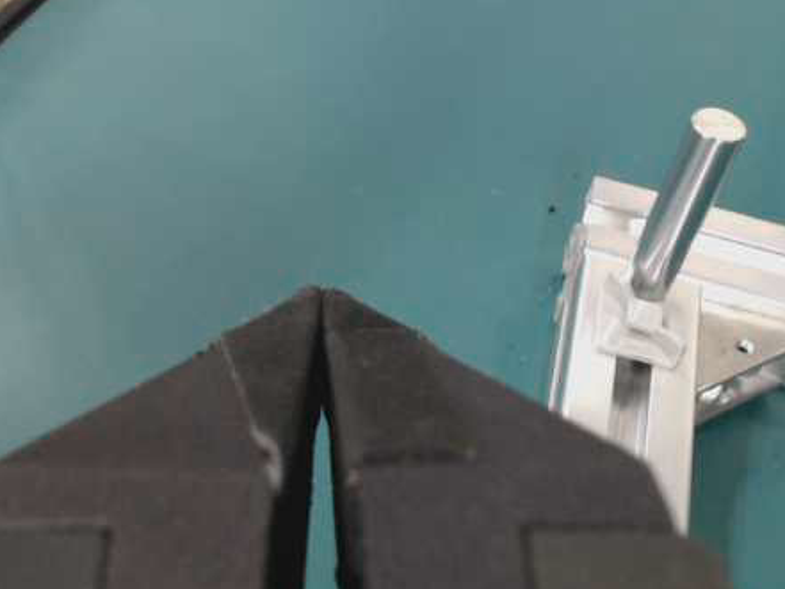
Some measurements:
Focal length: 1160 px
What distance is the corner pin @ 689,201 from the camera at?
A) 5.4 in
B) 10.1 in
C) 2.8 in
B
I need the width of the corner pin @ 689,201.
0.4 in.
